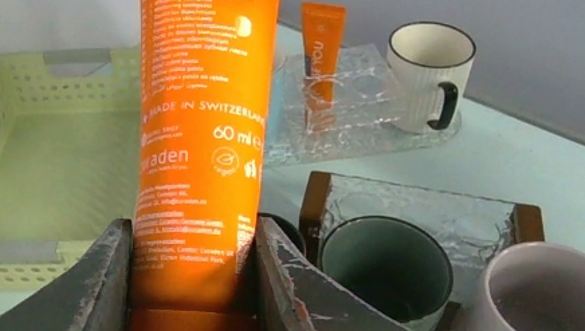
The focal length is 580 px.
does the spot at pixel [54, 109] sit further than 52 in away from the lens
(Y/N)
N
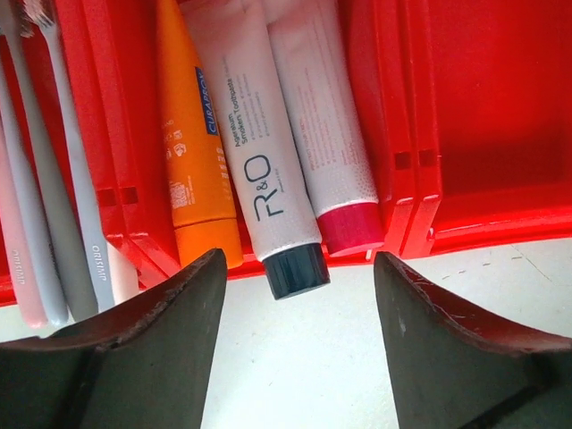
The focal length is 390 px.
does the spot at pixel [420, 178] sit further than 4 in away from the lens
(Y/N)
Y
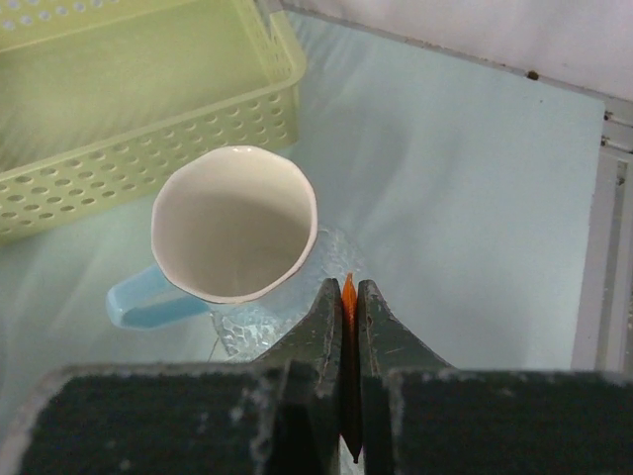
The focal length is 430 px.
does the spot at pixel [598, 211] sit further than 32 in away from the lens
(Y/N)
N
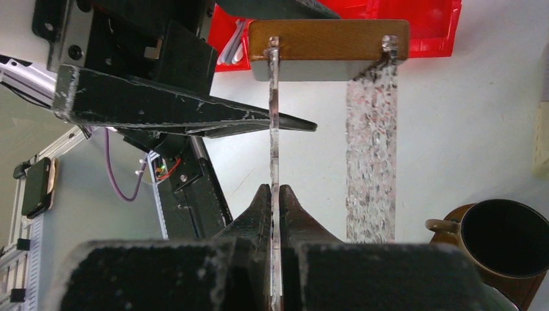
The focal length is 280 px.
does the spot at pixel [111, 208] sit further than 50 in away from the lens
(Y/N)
N
